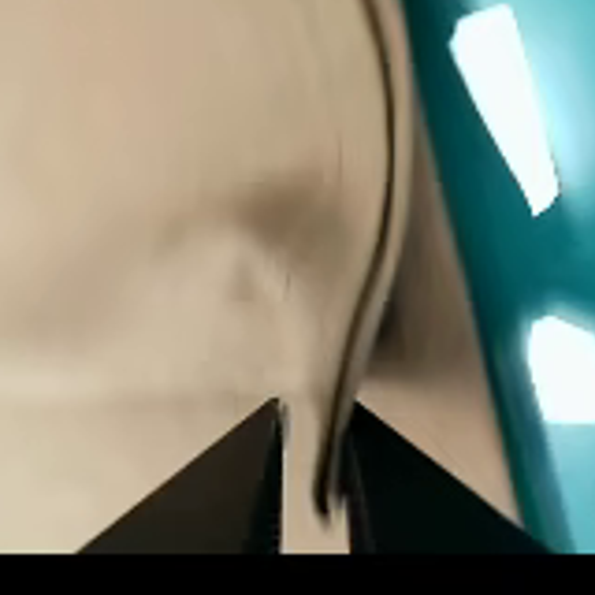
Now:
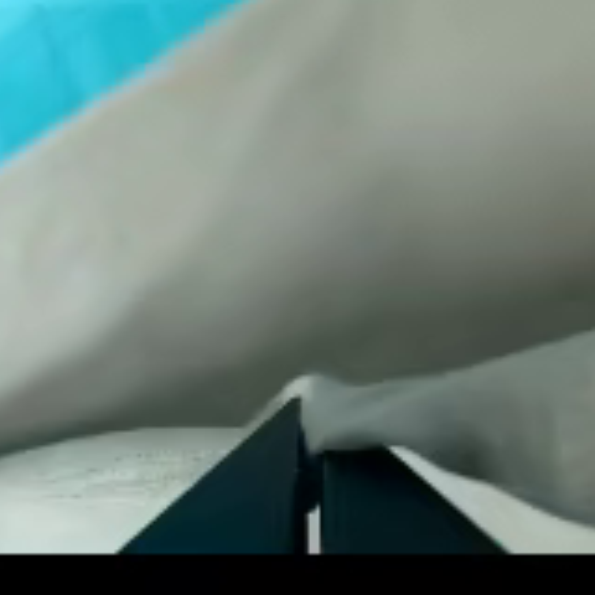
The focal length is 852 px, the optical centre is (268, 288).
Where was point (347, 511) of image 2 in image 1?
on the gripper
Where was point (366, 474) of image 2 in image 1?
on the gripper
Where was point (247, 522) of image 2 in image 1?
on the gripper
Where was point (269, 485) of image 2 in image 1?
on the gripper
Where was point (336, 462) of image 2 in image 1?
on the gripper
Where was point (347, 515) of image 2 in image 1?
on the gripper
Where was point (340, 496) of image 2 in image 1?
on the gripper
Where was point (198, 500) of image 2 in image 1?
on the gripper
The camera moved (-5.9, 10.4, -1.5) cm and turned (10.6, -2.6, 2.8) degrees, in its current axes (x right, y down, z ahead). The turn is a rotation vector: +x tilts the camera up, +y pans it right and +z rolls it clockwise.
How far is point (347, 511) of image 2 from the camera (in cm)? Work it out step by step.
Same point in image 1: it moves with the camera, so can't triangulate
Estimated depth ≈ 13.9 cm
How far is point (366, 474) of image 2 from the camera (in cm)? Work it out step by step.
Same point in image 1: it moves with the camera, so can't triangulate
Estimated depth ≈ 15.1 cm
